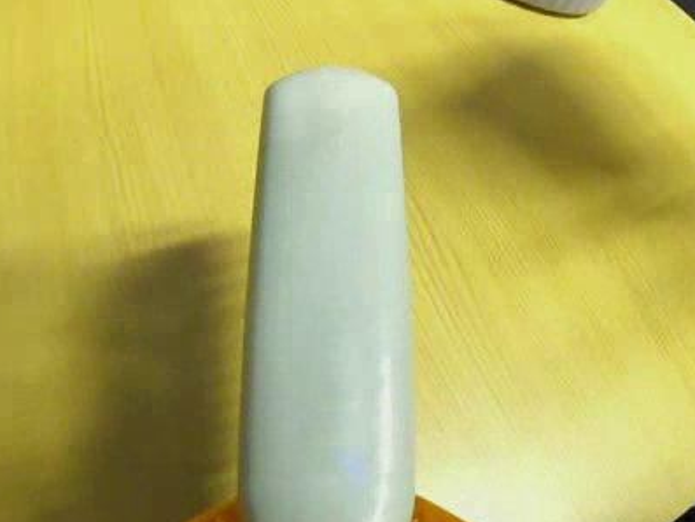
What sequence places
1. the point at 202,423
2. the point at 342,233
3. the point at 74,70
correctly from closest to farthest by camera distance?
the point at 342,233
the point at 202,423
the point at 74,70

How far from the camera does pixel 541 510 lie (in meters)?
0.22

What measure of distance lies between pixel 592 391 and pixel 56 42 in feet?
1.29

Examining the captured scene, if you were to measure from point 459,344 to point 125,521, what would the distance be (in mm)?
171

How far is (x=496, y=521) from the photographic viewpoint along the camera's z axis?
0.21 m

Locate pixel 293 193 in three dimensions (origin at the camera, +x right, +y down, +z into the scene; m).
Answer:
(-0.013, -0.019, 0.134)

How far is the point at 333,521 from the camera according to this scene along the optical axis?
0.10 meters

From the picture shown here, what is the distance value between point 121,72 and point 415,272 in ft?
0.71

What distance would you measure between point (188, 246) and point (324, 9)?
0.24m

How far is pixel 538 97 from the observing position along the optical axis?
1.191ft

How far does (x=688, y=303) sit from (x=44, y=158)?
38.2cm

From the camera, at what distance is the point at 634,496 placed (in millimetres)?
230

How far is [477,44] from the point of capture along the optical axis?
0.38m

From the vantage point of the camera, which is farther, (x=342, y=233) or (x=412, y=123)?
(x=412, y=123)

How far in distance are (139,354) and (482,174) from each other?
0.705 feet

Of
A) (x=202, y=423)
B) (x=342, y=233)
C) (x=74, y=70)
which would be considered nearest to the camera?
(x=342, y=233)

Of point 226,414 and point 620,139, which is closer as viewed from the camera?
point 226,414

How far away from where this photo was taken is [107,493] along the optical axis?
0.625ft

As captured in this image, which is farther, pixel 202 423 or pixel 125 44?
pixel 125 44

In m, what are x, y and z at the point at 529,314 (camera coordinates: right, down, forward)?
(0.092, 0.031, 0.272)

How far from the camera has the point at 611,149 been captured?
353mm

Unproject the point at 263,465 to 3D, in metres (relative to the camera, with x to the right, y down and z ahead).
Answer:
(-0.017, 0.049, 0.110)

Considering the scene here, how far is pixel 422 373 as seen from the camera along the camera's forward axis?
245 millimetres
